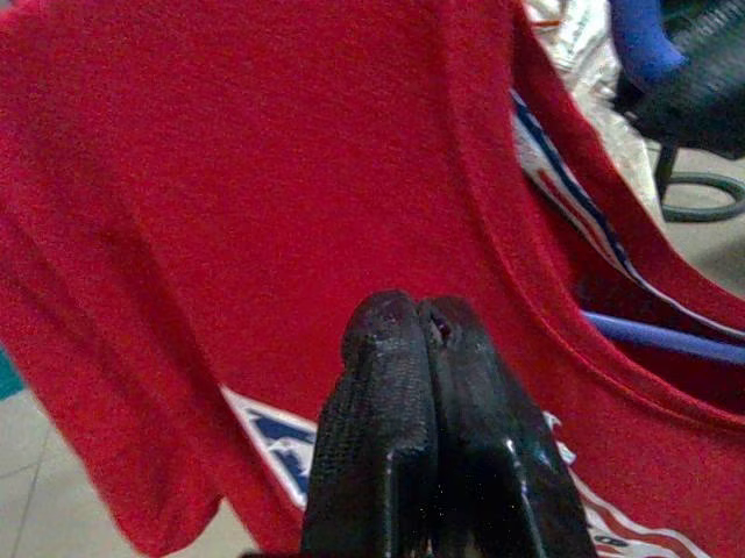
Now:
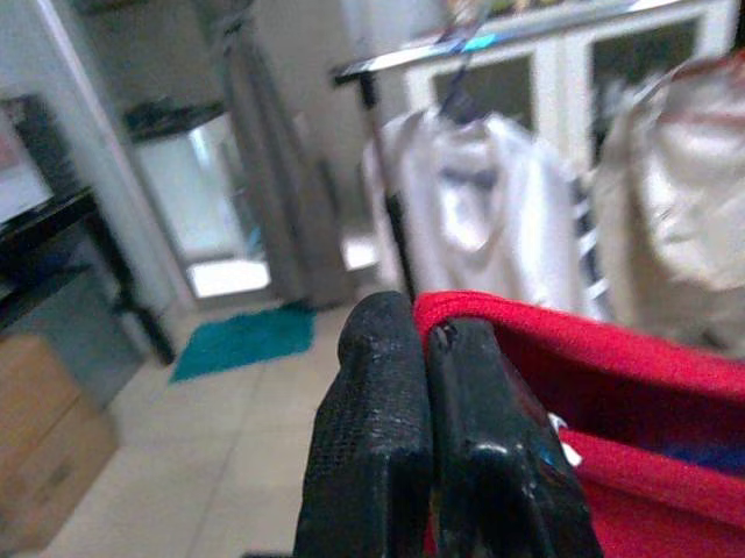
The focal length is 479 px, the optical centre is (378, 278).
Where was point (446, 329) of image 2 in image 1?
on the gripper
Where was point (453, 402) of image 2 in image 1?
on the gripper
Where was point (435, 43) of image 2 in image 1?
out of view
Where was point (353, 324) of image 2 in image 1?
on the gripper
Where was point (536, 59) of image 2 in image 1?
out of view
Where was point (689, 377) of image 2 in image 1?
moved
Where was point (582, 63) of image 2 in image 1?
out of view
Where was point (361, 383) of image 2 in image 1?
on the gripper
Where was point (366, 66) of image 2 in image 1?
out of view
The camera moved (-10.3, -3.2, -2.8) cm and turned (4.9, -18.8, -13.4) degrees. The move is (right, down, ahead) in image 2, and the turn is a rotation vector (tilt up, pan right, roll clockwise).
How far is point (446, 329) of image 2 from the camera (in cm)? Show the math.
In image 1: it moves with the camera, so can't triangulate
Depth: about 7.8 cm
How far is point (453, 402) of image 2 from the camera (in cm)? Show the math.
In image 1: it moves with the camera, so can't triangulate
Depth: about 6.4 cm
